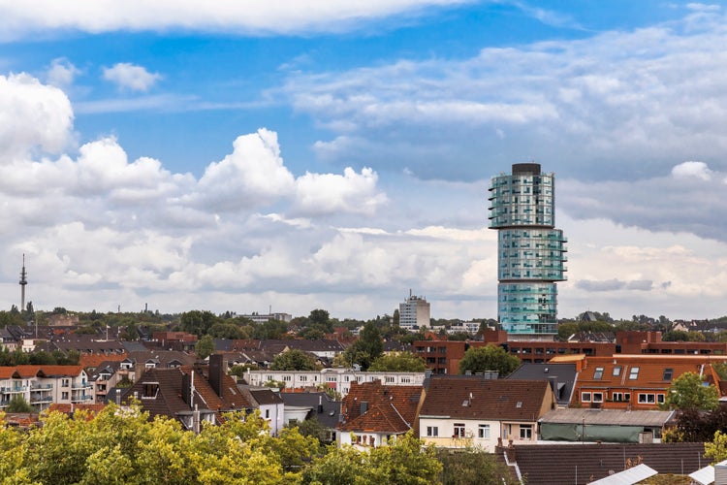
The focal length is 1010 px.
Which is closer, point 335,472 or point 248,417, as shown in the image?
point 335,472

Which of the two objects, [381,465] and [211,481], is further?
[381,465]

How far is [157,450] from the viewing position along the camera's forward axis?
33.3 m

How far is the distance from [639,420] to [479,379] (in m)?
15.5

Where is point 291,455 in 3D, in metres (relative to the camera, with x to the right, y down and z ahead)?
(-3.91, 11.52, 54.78)

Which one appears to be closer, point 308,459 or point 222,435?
point 222,435

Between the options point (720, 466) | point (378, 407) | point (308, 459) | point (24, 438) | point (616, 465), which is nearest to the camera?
point (720, 466)

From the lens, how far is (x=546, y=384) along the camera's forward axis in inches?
2921

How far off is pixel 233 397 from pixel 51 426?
45037 mm

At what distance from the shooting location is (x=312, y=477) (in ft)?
124

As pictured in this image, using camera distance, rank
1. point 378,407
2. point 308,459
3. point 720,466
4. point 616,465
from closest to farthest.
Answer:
point 720,466
point 616,465
point 308,459
point 378,407

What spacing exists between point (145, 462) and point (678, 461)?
25605 millimetres

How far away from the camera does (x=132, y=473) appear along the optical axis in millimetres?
33406

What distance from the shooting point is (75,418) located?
39.1 m

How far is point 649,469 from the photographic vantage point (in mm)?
39781

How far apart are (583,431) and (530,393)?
31.4 feet

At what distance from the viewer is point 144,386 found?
71688mm

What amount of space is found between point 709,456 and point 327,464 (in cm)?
1739

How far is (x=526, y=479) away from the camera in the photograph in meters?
45.5

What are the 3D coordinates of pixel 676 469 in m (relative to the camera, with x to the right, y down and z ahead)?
(14.20, 10.32, 45.97)

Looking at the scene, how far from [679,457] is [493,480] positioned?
988cm

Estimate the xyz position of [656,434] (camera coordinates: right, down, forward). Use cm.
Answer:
(1802, 1177, 6222)

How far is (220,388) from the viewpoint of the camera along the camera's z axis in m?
78.0
